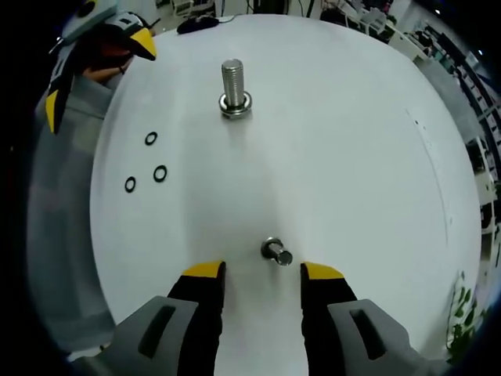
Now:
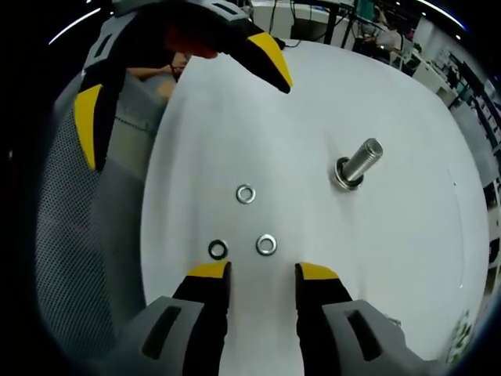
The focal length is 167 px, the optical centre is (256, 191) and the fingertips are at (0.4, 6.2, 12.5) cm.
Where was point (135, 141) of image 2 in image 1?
[90, 125]
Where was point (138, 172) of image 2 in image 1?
[89, 149]
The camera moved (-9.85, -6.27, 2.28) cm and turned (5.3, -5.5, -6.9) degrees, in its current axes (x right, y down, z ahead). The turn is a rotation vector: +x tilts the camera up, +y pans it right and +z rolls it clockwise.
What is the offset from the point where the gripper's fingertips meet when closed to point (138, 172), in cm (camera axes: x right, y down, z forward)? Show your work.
Same point in image 1: (89, 149)
Lens distortion: too large to triangulate
Depth by eye ≈ 18.1 cm
Right of the camera ≈ -15.9 cm
Down from the camera ≈ -2.5 cm
From the fingertips = (right, down, depth) - fingertips = (-15.9, -2.5, 18.1) - (0.4, 6.2, 12.5) = (-16.3, -8.7, 5.6) cm
Is that point where the fingertips would close? no
